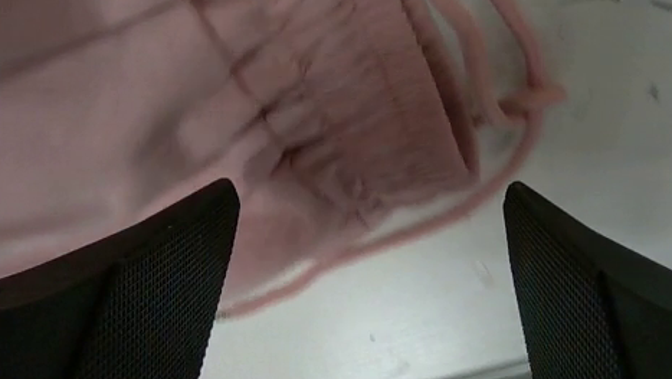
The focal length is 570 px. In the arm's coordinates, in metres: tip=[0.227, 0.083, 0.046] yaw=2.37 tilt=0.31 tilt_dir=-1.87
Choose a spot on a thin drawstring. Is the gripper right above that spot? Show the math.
Thin drawstring: pixel (523, 107)
Spot straight below the gripper: (387, 128)
Offset right in the image ≈ 0.040 m
Offset up in the image ≈ 0.009 m
Image right, in the arm's axes = (cos(yaw), sin(yaw)) = (cos(2.37), sin(2.37)) = (-0.717, 0.697)
Image up, in the arm's axes = (-sin(yaw), cos(yaw)) = (-0.697, -0.717)
Move = offset right × image right + offset up × image up = 0.040 × (-0.717, 0.697) + 0.009 × (-0.697, -0.717) = (-0.035, 0.021) m
Goal = tip + move = (0.227, 0.083) + (-0.035, 0.021) = (0.192, 0.104) m
Length of the move = √((-0.035)² + 0.021²) = 0.041 m
Lined up (within 0.02 m)? 0.041 ≥ 0.02, so no
